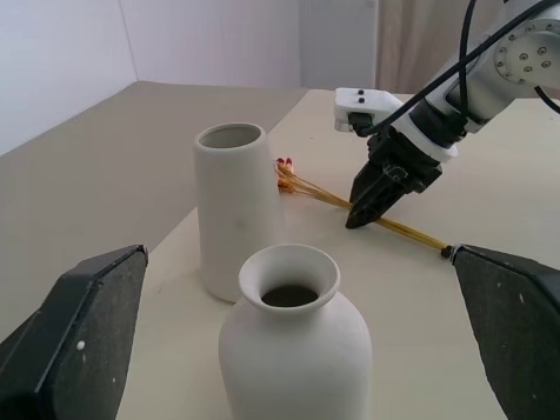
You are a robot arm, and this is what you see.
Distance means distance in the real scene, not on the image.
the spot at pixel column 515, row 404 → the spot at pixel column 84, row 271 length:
8 cm
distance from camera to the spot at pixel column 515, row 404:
8 cm
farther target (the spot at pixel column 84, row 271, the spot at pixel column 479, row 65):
The spot at pixel column 479, row 65
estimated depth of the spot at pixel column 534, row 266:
8 cm
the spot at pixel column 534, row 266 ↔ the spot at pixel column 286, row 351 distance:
14 cm
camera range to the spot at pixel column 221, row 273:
38 cm
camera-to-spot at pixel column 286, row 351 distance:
21 cm
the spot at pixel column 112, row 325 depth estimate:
8 cm
